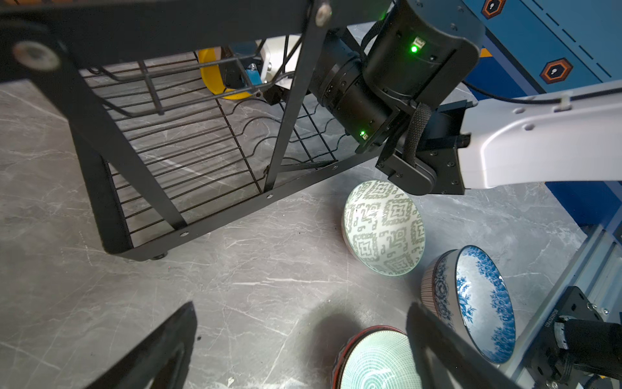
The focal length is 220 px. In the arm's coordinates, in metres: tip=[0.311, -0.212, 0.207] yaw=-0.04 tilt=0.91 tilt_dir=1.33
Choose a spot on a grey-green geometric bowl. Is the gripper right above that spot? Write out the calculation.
Grey-green geometric bowl: at (383, 231)
Where the gripper would land: (261, 303)
Gap right in the image ~ 0.178 m
Gap up in the image ~ 0.089 m
Image right, in the arm's axes = (cos(yaw), sin(yaw)) = (cos(-0.04), sin(-0.04)) = (0.999, -0.040)
Image up, in the arm's axes = (-sin(yaw), cos(yaw)) = (0.040, 0.999)
Move = gap right * image right + gap up * image up = 0.178 * (0.999, -0.040) + 0.089 * (0.040, 0.999) = (0.181, 0.082) m
New position = tip + move = (0.311, -0.212) + (0.181, 0.082) = (0.492, -0.130) m
Distance to move = sqrt(0.181**2 + 0.082**2) = 0.199 m
Lined up (within 0.02 m)? 0.199 >= 0.02, so no
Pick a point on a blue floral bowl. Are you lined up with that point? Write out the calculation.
Blue floral bowl: at (465, 295)
Where the gripper would land: (261, 303)
Gap right in the image ~ 0.282 m
Gap up in the image ~ 0.004 m
Image right, in the arm's axes = (cos(yaw), sin(yaw)) = (cos(-0.04), sin(-0.04)) = (0.999, -0.040)
Image up, in the arm's axes = (-sin(yaw), cos(yaw)) = (0.040, 0.999)
Move = gap right * image right + gap up * image up = 0.282 * (0.999, -0.040) + 0.004 * (0.040, 0.999) = (0.282, -0.007) m
New position = tip + move = (0.311, -0.212) + (0.282, -0.007) = (0.593, -0.219) m
Distance to move = sqrt(0.282**2 + (-0.007)**2) = 0.282 m
Lined up (within 0.02 m)? 0.282 >= 0.02, so no
